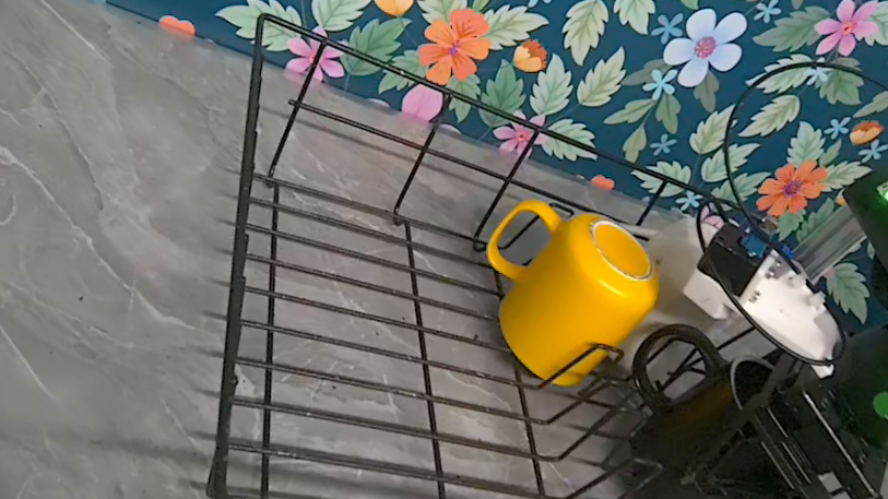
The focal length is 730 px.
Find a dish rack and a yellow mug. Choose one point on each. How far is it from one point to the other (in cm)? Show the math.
Dish rack: at (409, 463), depth ≈ 46.1 cm
Yellow mug: at (583, 294), depth ≈ 49.1 cm
Difference across the image ≈ 15.0 cm
Depth difference = 49.1 − 46.1 = 3.0 cm
Distance = √(difference across the image² + depth difference²) = √(15.0² + 3.0²) = 15.3 cm
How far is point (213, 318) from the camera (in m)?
0.467
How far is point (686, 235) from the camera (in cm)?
55.5
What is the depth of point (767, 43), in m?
0.783
